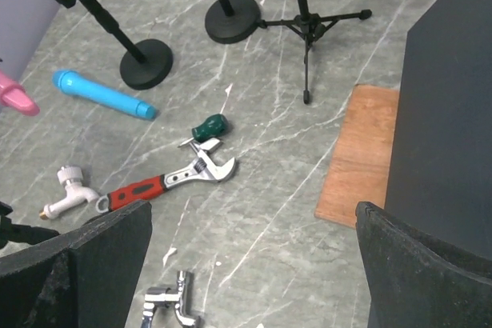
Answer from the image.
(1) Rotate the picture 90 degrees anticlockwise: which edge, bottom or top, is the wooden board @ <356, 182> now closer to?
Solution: Top
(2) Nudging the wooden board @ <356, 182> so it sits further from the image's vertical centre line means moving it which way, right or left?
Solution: Right
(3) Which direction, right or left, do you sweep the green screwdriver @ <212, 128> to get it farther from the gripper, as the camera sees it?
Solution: Left
